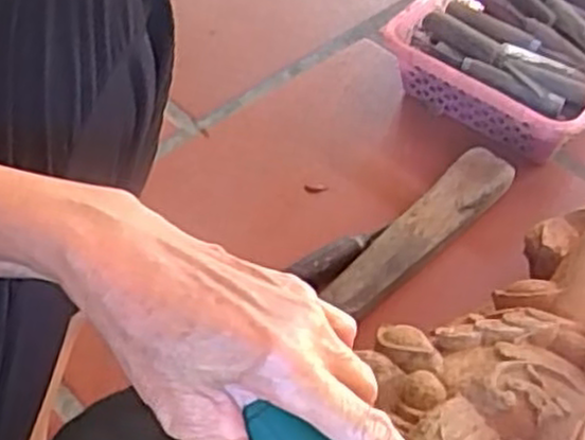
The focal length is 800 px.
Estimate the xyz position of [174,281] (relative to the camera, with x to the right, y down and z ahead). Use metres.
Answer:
(-0.044, 0.023, 0.305)

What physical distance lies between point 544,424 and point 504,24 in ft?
1.86

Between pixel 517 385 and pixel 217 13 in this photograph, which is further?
pixel 217 13

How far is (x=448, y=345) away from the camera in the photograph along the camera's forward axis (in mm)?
479

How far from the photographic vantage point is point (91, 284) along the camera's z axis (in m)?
0.30

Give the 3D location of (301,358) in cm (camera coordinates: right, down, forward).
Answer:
(0.4, 5.1, 29.6)

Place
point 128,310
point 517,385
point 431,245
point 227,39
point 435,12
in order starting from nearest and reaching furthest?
point 128,310, point 517,385, point 431,245, point 435,12, point 227,39

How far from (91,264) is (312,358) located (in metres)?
0.09

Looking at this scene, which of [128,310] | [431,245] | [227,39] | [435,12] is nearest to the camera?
[128,310]

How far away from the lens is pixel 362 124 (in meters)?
0.87

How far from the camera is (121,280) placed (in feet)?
0.99

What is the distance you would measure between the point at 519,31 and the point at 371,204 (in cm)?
26.6

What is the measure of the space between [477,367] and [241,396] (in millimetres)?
190

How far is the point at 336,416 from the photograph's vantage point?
0.987 ft

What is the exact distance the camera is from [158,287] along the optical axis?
11.92 inches

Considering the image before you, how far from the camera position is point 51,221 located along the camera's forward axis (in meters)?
0.31

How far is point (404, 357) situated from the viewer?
45.7 centimetres

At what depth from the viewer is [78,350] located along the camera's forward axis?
2.156ft

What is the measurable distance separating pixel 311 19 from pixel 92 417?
55.7 cm

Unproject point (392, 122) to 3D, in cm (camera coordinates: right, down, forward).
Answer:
(11.1, -10.8, 87.1)

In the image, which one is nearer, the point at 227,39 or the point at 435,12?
the point at 435,12

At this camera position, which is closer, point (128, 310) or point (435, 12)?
point (128, 310)

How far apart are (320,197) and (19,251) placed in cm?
50.0
